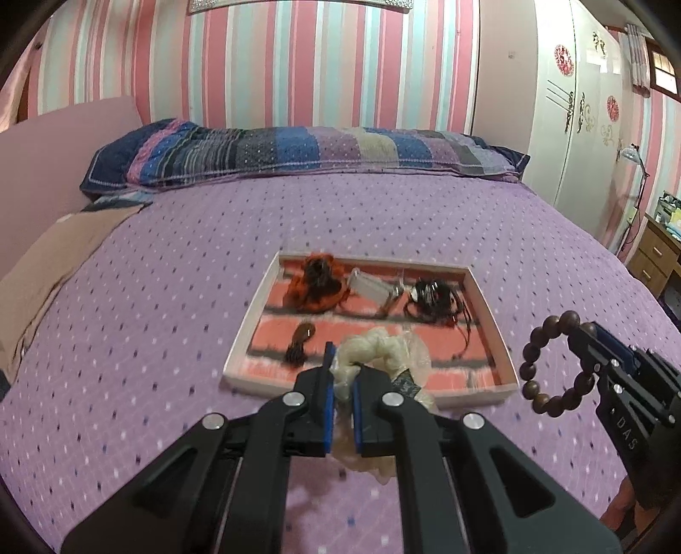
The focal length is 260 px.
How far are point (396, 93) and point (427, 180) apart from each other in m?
0.861

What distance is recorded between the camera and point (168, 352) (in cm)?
28.7

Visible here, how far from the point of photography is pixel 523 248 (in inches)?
21.97

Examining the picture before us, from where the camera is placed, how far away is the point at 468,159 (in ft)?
3.551

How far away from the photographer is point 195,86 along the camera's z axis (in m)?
1.078

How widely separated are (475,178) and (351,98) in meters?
0.876

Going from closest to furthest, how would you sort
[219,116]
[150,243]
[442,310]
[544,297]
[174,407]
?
[174,407]
[442,310]
[544,297]
[150,243]
[219,116]

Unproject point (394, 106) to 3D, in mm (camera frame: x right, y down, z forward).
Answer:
(340, -1096, 1376)

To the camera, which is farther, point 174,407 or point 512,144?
point 512,144

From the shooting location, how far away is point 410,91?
1.317 m

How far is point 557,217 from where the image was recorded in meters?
0.811

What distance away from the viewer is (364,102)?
4.409 ft

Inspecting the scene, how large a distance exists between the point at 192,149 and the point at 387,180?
0.826 metres

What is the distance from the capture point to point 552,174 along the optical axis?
112.9 cm

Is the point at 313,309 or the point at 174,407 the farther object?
the point at 313,309

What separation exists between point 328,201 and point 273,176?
339 millimetres

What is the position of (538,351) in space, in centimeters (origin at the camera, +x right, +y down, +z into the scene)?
(16.8, 6.1, 17.0)
